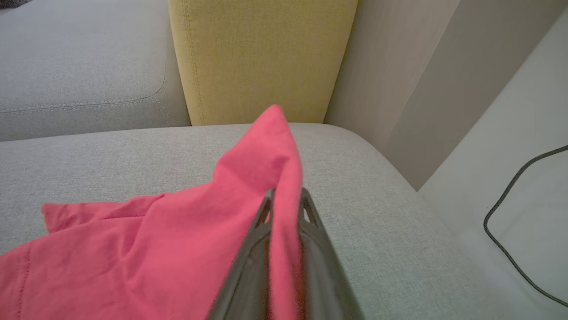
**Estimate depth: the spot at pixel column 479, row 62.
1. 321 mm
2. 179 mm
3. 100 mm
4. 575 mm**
1. 321 mm

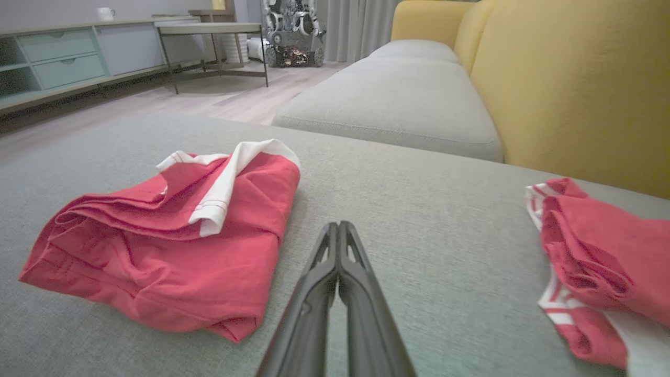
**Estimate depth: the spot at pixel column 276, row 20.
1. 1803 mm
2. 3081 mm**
2. 3081 mm

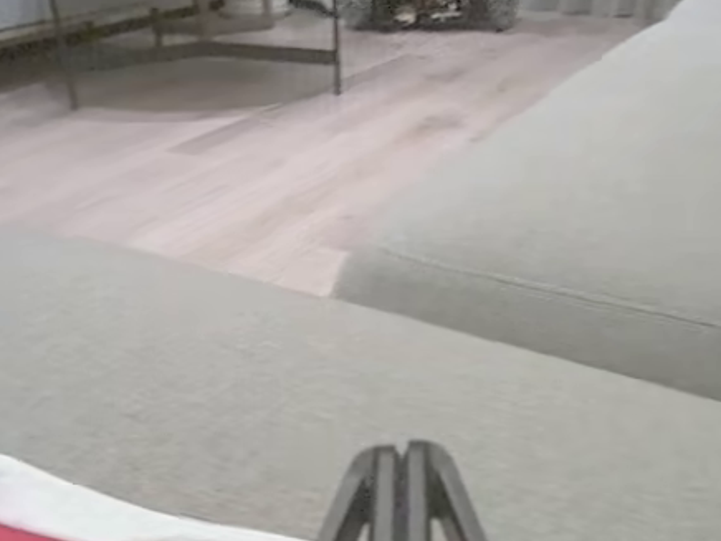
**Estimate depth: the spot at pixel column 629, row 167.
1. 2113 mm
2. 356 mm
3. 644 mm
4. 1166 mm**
3. 644 mm

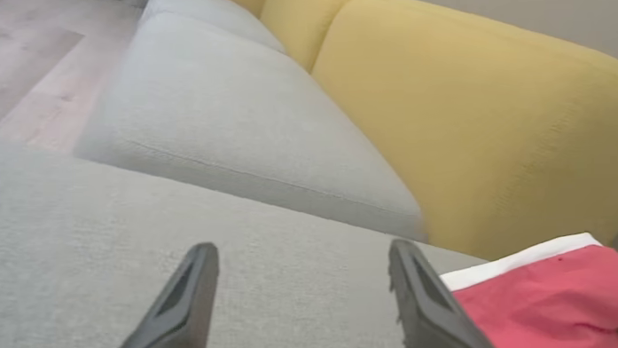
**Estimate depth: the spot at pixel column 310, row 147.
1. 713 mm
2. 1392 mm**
1. 713 mm

